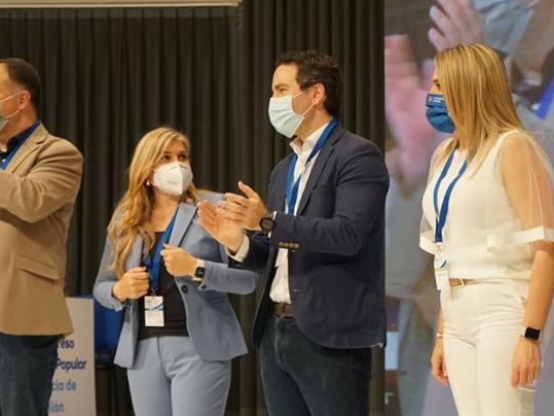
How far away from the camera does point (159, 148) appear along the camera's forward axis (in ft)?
13.1

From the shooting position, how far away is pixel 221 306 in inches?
154

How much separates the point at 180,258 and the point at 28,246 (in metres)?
0.50

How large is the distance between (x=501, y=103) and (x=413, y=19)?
180 cm

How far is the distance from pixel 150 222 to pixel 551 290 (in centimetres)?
153

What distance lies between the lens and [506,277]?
302cm

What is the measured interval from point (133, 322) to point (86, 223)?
15.7 feet

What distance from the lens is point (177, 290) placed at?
390 centimetres

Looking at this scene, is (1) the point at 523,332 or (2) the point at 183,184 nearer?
(1) the point at 523,332

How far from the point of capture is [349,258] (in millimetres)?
3497

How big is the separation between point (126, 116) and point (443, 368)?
573 centimetres

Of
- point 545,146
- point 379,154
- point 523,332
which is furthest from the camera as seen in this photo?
point 545,146

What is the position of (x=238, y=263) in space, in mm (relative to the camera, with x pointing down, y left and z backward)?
(170, 117, -3889)

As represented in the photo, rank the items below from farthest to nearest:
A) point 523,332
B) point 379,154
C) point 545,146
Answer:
point 545,146
point 379,154
point 523,332

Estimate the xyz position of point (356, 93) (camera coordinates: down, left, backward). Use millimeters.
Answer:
(-723, -500, -7926)

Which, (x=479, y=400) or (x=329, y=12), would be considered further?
(x=329, y=12)

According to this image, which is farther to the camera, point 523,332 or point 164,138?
point 164,138

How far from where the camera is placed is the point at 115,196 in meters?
8.58

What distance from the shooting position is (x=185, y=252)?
3811mm

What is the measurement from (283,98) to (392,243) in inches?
54.9

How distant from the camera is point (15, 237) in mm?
3862

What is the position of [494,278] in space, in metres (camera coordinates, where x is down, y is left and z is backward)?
(0.17, -0.53, -3.02)

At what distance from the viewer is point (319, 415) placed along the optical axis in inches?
135
